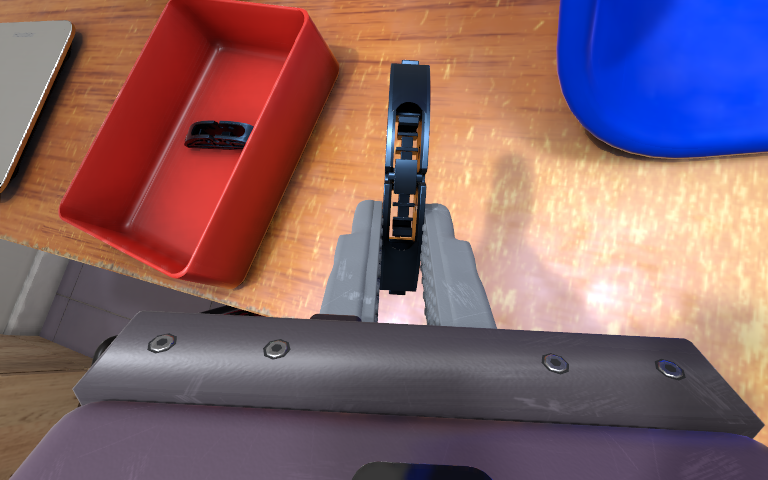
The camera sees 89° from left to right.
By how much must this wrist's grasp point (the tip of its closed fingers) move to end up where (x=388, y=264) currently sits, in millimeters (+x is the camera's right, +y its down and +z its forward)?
(-6, 17, -8)

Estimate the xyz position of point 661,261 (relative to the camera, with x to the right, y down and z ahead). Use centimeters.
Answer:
(16.0, 1.2, 22.4)

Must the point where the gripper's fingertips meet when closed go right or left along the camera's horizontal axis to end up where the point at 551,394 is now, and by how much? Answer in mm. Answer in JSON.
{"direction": "right", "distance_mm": 20}

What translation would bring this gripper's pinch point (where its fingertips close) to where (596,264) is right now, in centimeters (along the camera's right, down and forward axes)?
(12.1, 2.2, 7.1)

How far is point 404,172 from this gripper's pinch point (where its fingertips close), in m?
0.024

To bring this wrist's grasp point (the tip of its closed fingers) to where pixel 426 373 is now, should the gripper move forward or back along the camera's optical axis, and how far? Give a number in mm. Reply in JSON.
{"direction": "back", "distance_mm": 96}

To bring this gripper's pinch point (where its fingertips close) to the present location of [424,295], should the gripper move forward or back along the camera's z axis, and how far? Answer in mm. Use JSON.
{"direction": "back", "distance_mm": 34}

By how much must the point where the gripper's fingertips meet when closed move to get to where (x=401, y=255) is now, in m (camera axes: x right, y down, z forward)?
(0.000, 0.013, -0.010)

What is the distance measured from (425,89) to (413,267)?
0.228ft

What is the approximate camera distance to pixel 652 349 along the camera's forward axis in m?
0.075

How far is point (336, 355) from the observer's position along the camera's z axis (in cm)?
7.0

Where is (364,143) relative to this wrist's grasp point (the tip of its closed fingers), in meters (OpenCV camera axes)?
(-0.023, -0.069, 0.143)

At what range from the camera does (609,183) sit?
0.799 ft

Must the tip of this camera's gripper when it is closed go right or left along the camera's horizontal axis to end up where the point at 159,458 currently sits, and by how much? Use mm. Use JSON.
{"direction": "left", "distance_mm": 37}

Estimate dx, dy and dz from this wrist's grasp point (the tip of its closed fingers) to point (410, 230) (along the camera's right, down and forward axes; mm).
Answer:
(3, 3, -14)

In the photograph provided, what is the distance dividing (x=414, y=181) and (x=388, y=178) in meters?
0.010

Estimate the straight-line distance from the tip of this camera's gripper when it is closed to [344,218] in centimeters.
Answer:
13.7

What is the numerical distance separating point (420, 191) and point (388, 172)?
0.048 ft

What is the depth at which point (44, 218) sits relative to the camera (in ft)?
1.322

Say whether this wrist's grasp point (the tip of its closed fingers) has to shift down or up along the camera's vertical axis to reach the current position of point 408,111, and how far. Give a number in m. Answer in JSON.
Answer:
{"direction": "up", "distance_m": 0.045}
